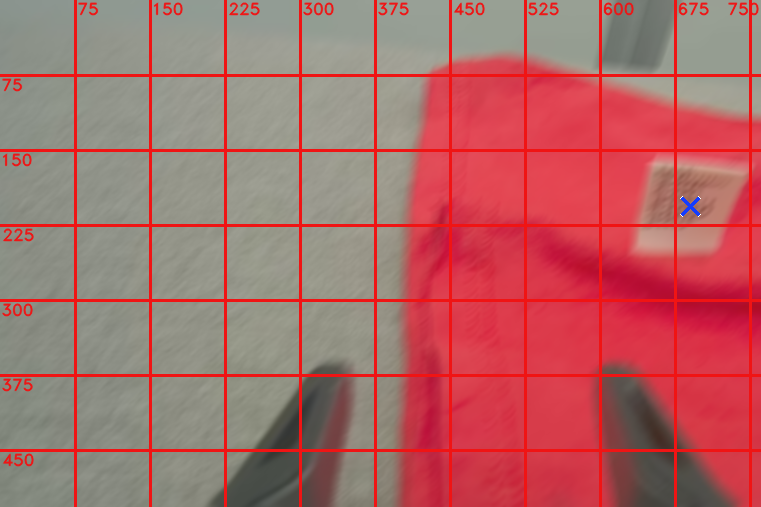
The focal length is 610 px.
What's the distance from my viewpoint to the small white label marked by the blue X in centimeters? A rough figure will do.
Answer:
around 18cm
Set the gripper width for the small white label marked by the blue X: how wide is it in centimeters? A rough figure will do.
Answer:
around 3cm
